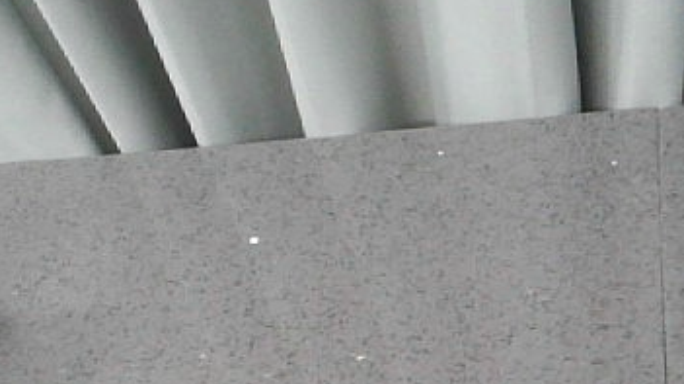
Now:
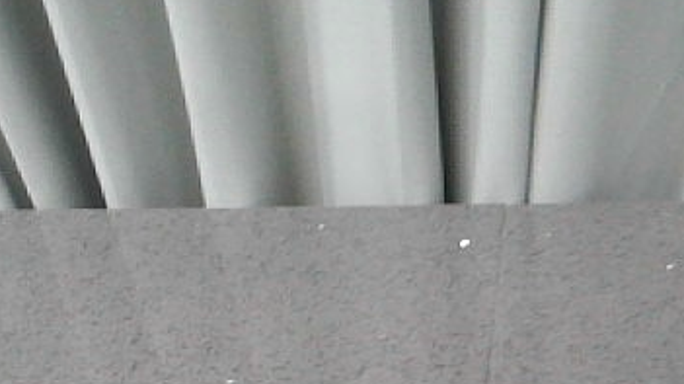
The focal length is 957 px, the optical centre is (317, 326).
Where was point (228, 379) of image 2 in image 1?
[358, 354]
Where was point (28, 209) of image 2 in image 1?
[113, 154]
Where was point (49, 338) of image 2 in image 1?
[156, 312]
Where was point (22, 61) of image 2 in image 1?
out of view
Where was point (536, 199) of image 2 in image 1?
out of view
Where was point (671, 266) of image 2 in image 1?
out of view
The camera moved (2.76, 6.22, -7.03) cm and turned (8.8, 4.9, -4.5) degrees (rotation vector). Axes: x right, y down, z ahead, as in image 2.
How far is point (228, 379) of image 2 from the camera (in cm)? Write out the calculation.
Match in image 1: (358, 354)
Lens distortion: small
With the camera's turn undone = (358, 354) rotated by (-8.8, -4.9, 4.5) degrees = (268, 503)
Shift in y = 503 − 379 = 124 px
Pixels from centre = 503 − 326 = 177 px
Depth = (focal length × move down − pixels from centre × move ahead) ÷ shift = (957 × 6.22 − 177 × (-7.03)) ÷ 124 = (5952.54 − (-1244.31)) ÷ 124 = 7196.85 ÷ 124 = 58.0 cm
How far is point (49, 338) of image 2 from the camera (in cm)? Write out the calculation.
Match in image 1: (156, 312)
Lens distortion: small
With the camera's turn undone = (156, 312) rotated by (-8.8, -4.9, 4.5) degrees = (64, 445)
Shift in y = 445 − 338 = 107 px
Pixels from centre = 445 − 326 = 119 px
Depth = (focal length × move down − pixels from centre × move ahead) ÷ shift = (957 × 6.22 − 119 × (-7.03)) ÷ 107 = (5952.54 − (-836.57)) ÷ 107 = 6789.11 ÷ 107 = 63.4 cm
